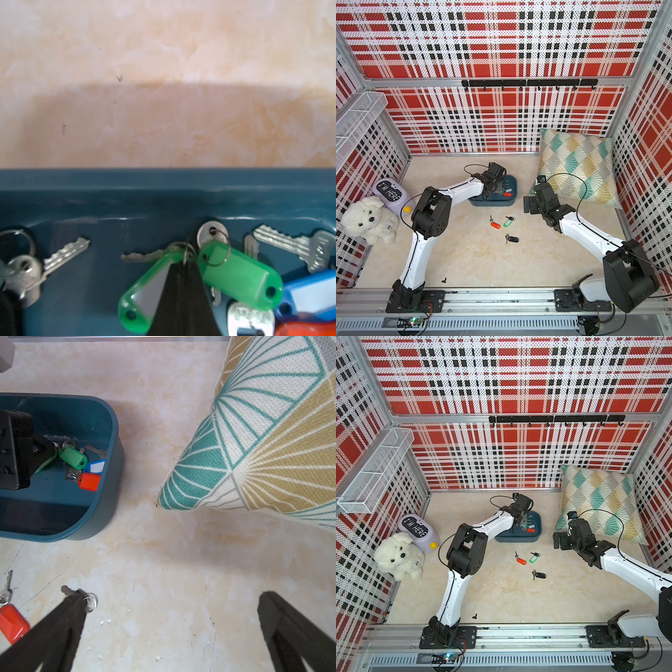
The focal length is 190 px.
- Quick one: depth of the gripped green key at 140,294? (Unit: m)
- Around 0.10 meters.
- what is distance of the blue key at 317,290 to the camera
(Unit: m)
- Around 0.10 meters.
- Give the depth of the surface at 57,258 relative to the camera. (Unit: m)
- Around 0.11 meters.
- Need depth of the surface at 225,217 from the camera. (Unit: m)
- Around 0.11 meters.
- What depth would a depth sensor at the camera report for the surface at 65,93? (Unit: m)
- Around 0.13 meters.
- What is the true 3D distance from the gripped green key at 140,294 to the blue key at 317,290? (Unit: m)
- Around 0.10 meters.
